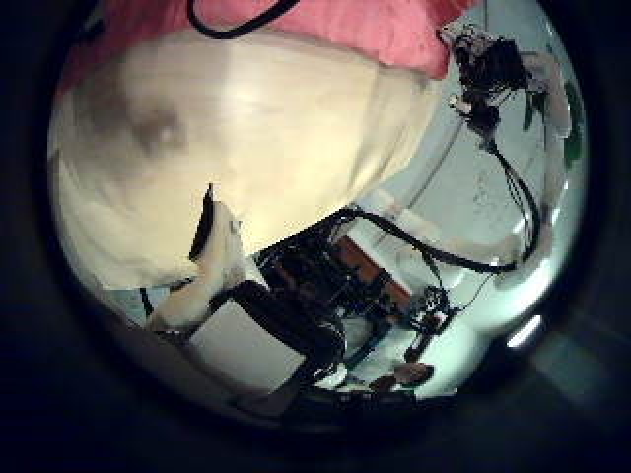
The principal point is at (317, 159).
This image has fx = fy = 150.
- distance from camera to the point at [277, 154] in m?
- 0.143 metres
- I'm wondering how far the point at [211, 168] is from the point at [277, 154]. (Unit: m)
- 0.061 metres
- Depth check: is the point at [454, 160] in front of the point at [300, 46] from the camera's point of view?
- no
- How much distance separates the camera from the point at [200, 69] in m?
- 0.065 metres
- please estimate depth for the point at [211, 168]
(Unit: m)
- 0.104 metres
